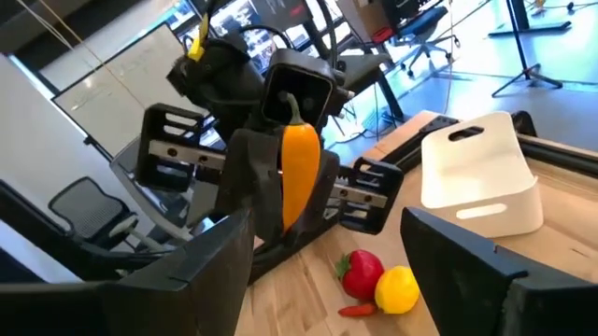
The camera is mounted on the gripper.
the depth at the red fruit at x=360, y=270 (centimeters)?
42.1 centimetres
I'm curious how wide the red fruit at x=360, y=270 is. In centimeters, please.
6.0 centimetres
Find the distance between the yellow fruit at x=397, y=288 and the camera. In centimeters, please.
38.5 centimetres
